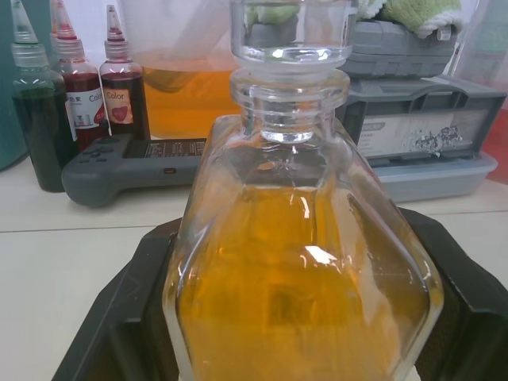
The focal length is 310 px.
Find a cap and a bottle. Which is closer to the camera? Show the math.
Cap: pixel (28, 53), depth: about 23.2 cm
Bottle: pixel (121, 73), depth: about 29.3 cm
Comparison: 23.2 < 29.3
Answer: cap
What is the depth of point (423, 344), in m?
0.07
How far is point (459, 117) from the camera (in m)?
0.28
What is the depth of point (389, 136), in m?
0.27
